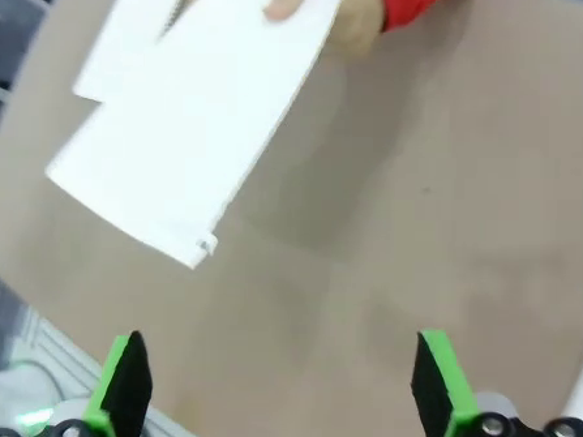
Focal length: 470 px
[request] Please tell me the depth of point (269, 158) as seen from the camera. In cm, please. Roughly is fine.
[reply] 51
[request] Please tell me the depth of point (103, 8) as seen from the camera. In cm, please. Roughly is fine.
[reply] 68
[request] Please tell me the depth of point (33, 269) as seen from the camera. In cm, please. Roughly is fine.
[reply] 65
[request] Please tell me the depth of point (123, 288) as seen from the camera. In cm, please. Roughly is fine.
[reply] 56
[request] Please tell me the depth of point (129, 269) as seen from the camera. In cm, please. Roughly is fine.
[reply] 57
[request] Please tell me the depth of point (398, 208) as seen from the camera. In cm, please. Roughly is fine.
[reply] 44
